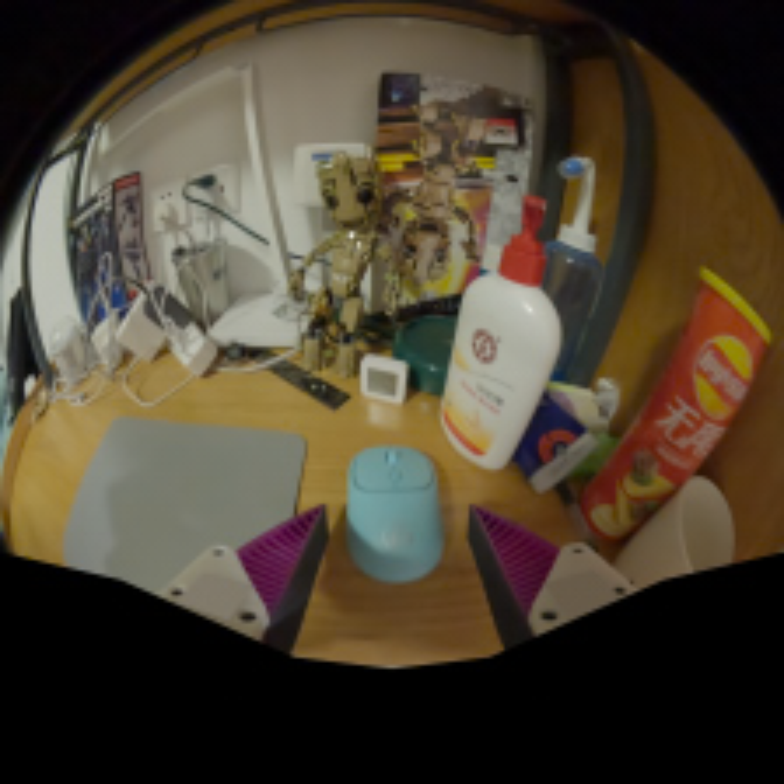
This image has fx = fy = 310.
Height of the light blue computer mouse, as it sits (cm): 2.5
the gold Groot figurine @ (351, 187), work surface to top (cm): 21.7
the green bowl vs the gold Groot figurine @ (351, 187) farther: green bowl
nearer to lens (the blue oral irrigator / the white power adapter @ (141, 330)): blue oral irrigator
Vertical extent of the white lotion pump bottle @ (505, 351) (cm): 18.9
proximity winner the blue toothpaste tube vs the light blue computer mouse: light blue computer mouse
